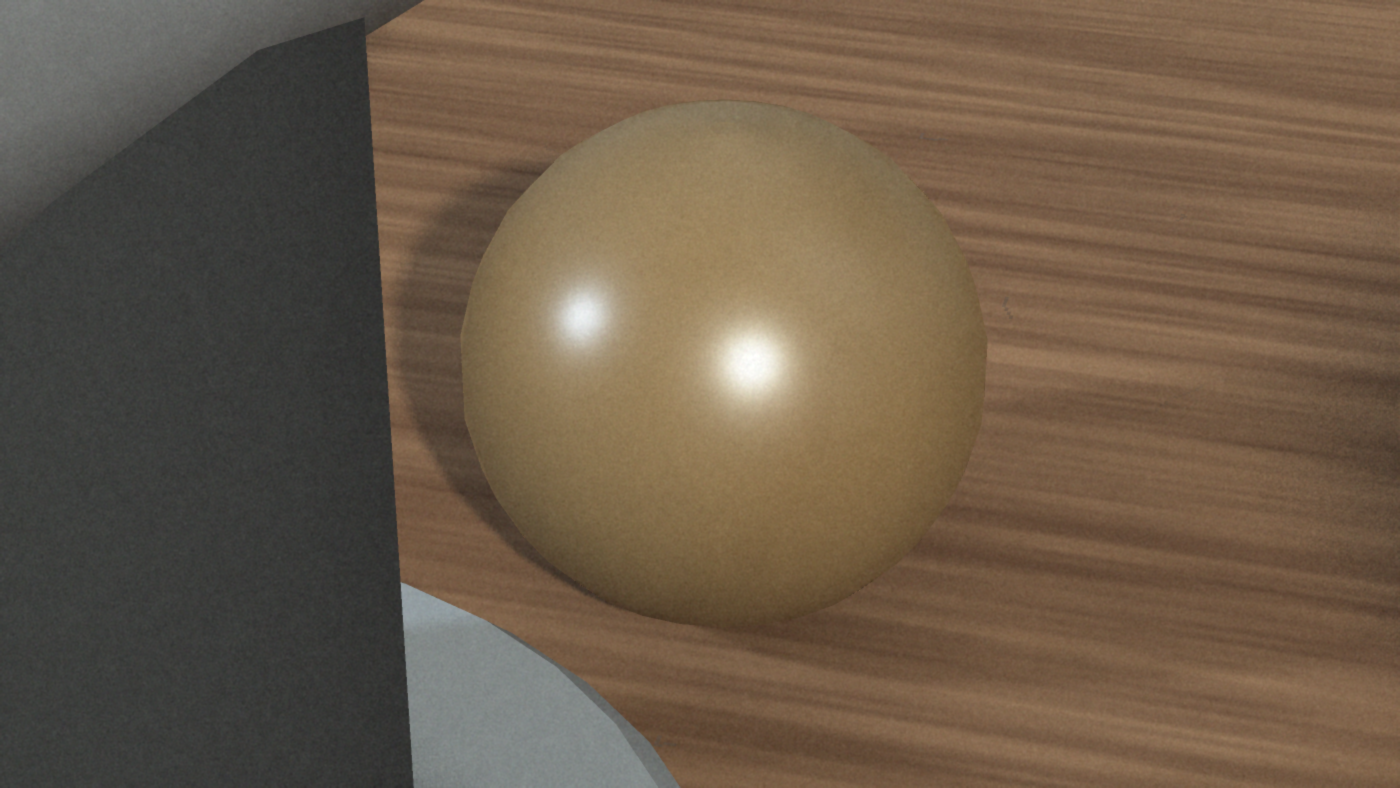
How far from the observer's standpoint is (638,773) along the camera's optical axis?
31.2 cm

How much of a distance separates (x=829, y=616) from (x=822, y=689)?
1.6 cm

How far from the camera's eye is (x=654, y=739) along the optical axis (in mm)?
373

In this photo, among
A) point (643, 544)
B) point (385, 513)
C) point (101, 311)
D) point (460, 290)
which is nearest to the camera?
point (101, 311)

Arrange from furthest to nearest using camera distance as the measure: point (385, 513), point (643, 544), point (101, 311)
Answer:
1. point (643, 544)
2. point (385, 513)
3. point (101, 311)

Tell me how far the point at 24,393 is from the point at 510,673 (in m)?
0.118

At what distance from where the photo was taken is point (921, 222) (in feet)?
1.209

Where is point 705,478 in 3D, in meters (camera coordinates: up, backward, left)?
(-0.010, -0.353, -0.001)

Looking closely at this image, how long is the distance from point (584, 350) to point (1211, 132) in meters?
0.190

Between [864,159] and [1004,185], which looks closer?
[864,159]

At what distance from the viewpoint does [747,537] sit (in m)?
0.358

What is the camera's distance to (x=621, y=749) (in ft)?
1.035

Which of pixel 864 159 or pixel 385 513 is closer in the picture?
pixel 385 513

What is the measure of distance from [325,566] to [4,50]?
0.075m

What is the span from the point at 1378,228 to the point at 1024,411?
0.082 metres

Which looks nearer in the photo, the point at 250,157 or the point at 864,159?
the point at 250,157

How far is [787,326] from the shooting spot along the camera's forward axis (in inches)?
13.84

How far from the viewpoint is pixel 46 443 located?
0.219 meters

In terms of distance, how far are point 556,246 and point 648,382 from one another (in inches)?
0.86

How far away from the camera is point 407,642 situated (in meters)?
0.331

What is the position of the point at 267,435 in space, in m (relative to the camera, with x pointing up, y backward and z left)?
(-0.003, -0.234, 0.033)

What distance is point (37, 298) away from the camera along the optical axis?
213mm

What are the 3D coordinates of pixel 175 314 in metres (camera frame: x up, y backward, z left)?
(0.006, -0.222, 0.038)
